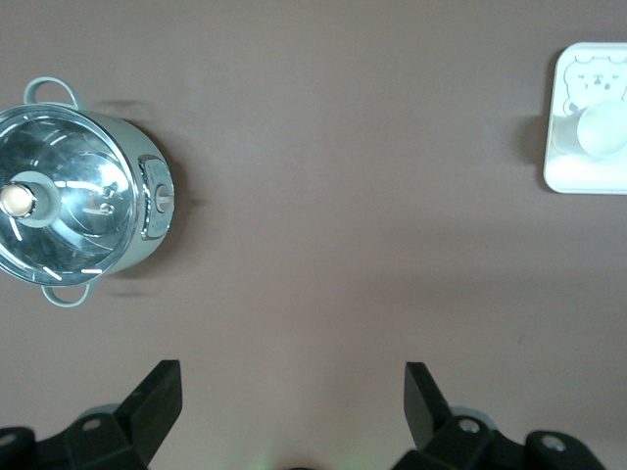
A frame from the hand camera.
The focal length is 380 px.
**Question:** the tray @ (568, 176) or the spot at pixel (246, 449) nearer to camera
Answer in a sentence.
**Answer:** Between the tray @ (568, 176) and the spot at pixel (246, 449), the one that comes first in depth is the tray @ (568, 176).

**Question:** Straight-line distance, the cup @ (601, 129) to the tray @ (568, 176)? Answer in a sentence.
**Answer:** As the crow flies, the cup @ (601, 129) to the tray @ (568, 176) is 94 mm.

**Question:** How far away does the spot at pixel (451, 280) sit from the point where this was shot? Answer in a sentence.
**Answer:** Along the camera's viewing axis, the spot at pixel (451, 280) is 633 mm out.

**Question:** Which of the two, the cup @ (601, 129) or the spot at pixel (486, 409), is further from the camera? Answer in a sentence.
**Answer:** Of the pair the cup @ (601, 129) and the spot at pixel (486, 409), the one farther out is the spot at pixel (486, 409).

